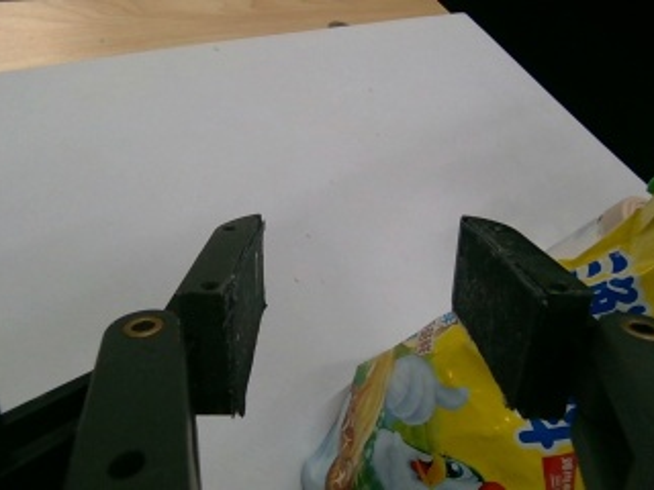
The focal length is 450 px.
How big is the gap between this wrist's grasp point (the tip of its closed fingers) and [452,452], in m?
0.09

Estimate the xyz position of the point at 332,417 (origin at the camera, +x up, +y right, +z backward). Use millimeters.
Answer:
(-90, 3, -232)

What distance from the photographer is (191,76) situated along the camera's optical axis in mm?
327

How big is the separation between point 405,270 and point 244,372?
236 millimetres

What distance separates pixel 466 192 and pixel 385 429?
0.886 ft

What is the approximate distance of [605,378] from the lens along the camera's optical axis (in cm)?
6.6

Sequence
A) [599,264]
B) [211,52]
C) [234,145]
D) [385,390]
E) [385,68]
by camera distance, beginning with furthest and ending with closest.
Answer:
[385,68]
[211,52]
[234,145]
[385,390]
[599,264]

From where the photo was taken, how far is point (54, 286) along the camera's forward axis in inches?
8.21

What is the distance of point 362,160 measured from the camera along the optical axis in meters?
0.36

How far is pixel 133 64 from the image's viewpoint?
309 millimetres

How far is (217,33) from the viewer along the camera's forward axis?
0.40 m

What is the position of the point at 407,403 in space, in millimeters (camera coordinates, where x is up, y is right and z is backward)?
(-60, 31, -169)

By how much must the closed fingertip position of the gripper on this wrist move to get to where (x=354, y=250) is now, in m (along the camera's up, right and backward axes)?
(-0.001, 0.011, -0.190)

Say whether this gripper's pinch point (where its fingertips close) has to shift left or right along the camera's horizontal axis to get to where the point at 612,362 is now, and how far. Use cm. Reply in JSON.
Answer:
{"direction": "right", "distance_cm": 3.4}

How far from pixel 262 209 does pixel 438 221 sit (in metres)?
0.15

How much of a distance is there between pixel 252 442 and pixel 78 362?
0.287ft

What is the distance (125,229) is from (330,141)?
6.91 inches

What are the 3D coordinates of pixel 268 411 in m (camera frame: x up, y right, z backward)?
(-0.083, -0.029, -0.220)

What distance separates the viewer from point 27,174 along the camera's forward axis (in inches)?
9.16

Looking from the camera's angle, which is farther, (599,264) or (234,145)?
(234,145)

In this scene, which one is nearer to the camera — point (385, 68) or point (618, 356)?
point (618, 356)

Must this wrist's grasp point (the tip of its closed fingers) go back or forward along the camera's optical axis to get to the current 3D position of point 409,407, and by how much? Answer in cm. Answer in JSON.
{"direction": "forward", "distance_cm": 5.6}

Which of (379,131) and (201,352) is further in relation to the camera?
(379,131)

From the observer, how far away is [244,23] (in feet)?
1.40

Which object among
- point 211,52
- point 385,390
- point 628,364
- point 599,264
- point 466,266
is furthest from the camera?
point 211,52

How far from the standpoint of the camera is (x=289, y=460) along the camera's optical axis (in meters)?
0.21
